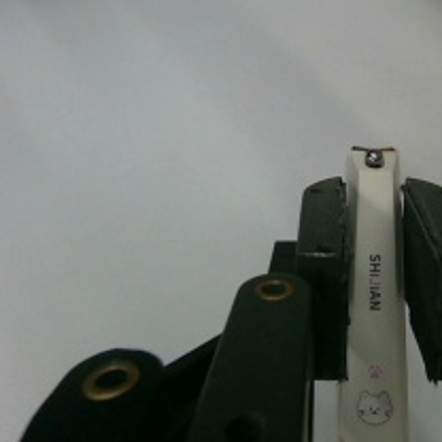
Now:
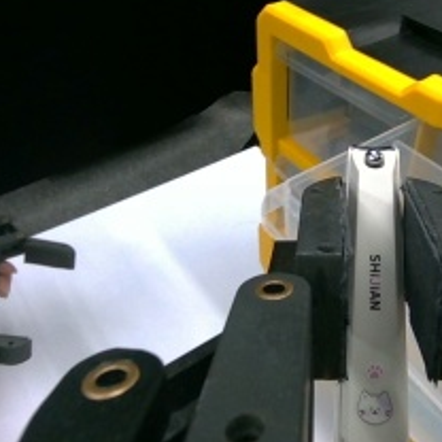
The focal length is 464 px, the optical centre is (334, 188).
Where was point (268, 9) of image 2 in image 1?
out of view
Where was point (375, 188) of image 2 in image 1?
moved
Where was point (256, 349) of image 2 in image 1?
on the gripper
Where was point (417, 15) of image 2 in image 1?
out of view
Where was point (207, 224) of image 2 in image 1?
out of view
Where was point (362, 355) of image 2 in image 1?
moved
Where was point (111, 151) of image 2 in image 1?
out of view
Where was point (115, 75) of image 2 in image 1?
out of view
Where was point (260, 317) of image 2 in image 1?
on the gripper
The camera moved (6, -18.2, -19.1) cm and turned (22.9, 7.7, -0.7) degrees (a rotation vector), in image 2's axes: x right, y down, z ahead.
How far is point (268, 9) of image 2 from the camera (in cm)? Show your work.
In image 1: out of view, so can't triangulate
Depth ≈ 28.9 cm
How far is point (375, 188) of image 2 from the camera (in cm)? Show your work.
In image 1: it moved, so can't triangulate
Depth ≈ 8.9 cm
